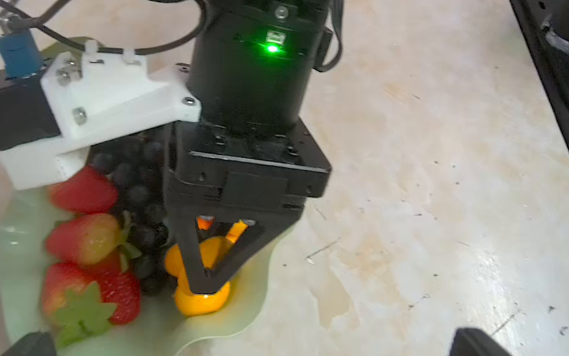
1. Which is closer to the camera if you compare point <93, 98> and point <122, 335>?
Point <93, 98>
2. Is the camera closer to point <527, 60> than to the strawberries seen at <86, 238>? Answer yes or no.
No
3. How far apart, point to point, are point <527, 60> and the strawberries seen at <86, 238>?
~0.487m
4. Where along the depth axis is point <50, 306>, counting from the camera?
~0.268m
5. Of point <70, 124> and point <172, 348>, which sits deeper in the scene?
Point <172, 348>
